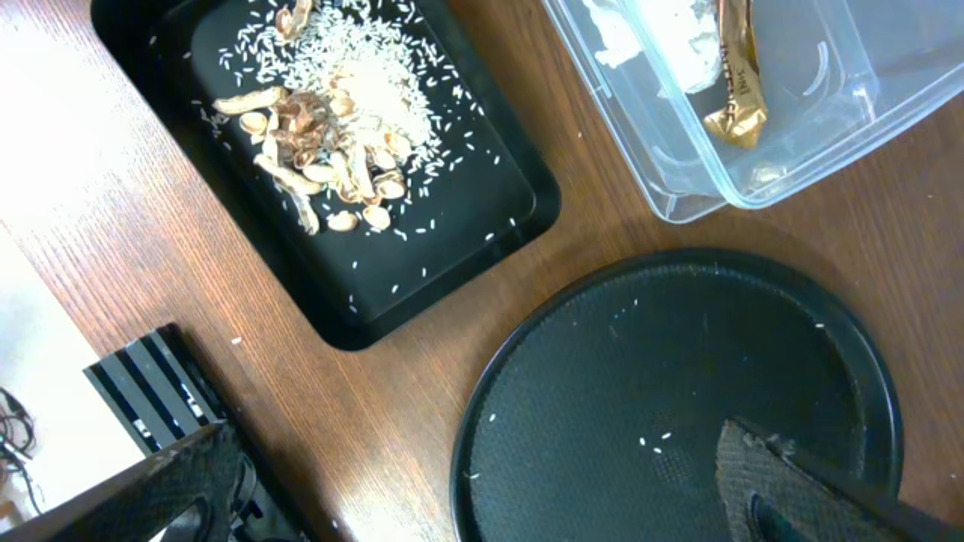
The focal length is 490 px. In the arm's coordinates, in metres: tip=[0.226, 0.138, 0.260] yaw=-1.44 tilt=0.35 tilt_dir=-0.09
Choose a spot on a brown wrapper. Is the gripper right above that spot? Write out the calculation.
Brown wrapper: at (738, 121)
Where the gripper would land: (453, 275)
Offset right in the image ~ 0.197 m
Offset up in the image ~ 0.111 m
Image right, in the arm's axes = (cos(yaw), sin(yaw)) = (cos(-1.44), sin(-1.44)) = (0.130, -0.991)
Image up, in the arm's axes = (-sin(yaw), cos(yaw)) = (0.991, 0.130)
Move = offset right * image right + offset up * image up = 0.197 * (0.130, -0.991) + 0.111 * (0.991, 0.130) = (0.136, -0.181) m
Goal = tip + move = (0.226, 0.138) + (0.136, -0.181) = (0.362, -0.043) m
Distance to move = sqrt(0.136**2 + (-0.181)**2) = 0.226 m
Lined up (within 0.02 m)? 0.226 >= 0.02, so no
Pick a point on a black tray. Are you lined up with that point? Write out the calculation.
Black tray: at (493, 197)
Where the gripper would land: (453, 275)
Offset right in the image ~ 0.030 m
Offset up in the image ~ 0.057 m
Image right, in the arm's axes = (cos(yaw), sin(yaw)) = (cos(-1.44), sin(-1.44)) = (0.130, -0.991)
Image up, in the arm's axes = (-sin(yaw), cos(yaw)) = (0.991, 0.130)
Move = offset right * image right + offset up * image up = 0.030 * (0.130, -0.991) + 0.057 * (0.991, 0.130) = (0.060, -0.022) m
Goal = tip + move = (0.226, 0.138) + (0.060, -0.022) = (0.286, 0.116) m
Distance to move = sqrt(0.060**2 + (-0.022)**2) = 0.064 m
Lined up (within 0.02 m)? 0.064 >= 0.02, so no
